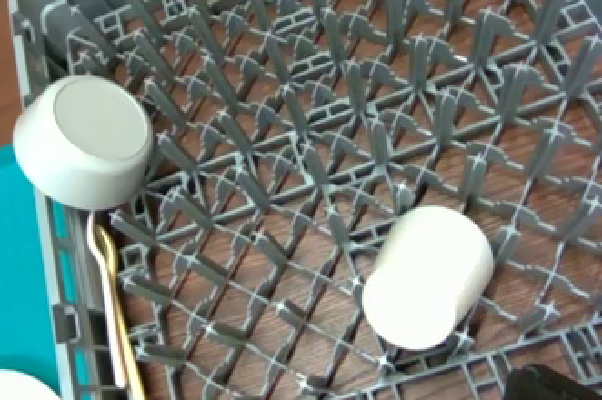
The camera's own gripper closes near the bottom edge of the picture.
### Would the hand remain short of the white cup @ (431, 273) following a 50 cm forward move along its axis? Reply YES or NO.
NO

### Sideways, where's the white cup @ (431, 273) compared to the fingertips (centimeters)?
right 12.1

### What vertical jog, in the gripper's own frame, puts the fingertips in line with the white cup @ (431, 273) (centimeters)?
down 12.7

